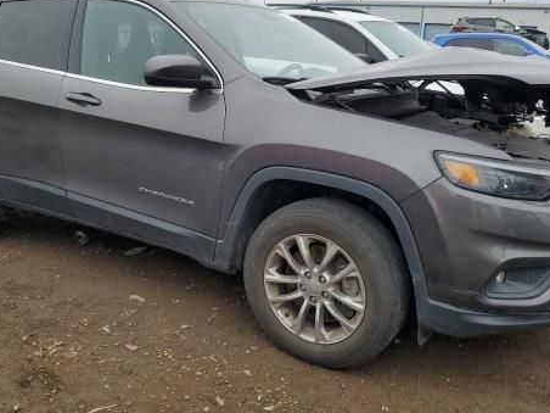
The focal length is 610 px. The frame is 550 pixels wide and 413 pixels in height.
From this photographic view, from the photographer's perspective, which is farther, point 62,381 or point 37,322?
point 37,322

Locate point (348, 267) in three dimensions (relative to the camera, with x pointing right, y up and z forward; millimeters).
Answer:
(323, -267, 2696)

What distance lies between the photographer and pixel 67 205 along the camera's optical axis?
3.61 m

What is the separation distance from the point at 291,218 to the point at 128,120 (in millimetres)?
1083

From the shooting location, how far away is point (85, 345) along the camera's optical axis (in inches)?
119

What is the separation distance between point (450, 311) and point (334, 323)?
1.92ft

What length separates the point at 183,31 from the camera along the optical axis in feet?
10.3

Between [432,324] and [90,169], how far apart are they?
80.4 inches

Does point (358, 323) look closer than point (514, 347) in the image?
Yes

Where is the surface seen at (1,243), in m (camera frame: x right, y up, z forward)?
(-1.96, -0.26, 4.30)

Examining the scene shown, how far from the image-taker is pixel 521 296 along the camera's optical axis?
2.54 meters

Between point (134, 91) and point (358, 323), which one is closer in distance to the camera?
point (358, 323)

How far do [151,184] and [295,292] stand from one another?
3.21 ft

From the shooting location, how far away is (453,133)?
105 inches

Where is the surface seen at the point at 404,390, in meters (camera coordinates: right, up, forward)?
(0.58, -0.83, 2.79)

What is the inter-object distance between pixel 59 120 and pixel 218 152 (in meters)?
1.15

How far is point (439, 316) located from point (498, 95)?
4.60ft

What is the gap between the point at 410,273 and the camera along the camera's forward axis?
2.62 m

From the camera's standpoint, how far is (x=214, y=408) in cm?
259

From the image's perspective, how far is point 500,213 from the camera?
7.94 ft

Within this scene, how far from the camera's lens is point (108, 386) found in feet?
8.83
